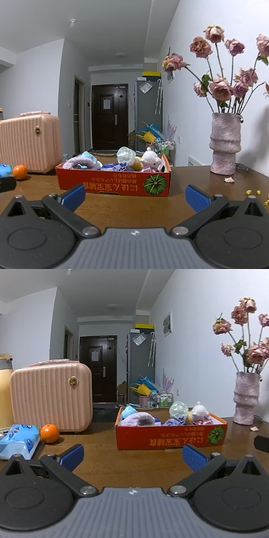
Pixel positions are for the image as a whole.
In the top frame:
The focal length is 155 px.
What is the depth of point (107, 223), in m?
0.280
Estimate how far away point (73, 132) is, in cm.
349.5
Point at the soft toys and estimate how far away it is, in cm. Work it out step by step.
Position in the image: (150, 160)
Edge pixels: (140, 159), (161, 160)
Size in pixels = √((161 − 140)² + (160 − 159)²) = 21 px
Real size ≈ 6.3 cm
Depth = focal length × real size / size in pixels = 155 × 6.3 / 21 = 46.5 cm
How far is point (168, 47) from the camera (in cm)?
217.0
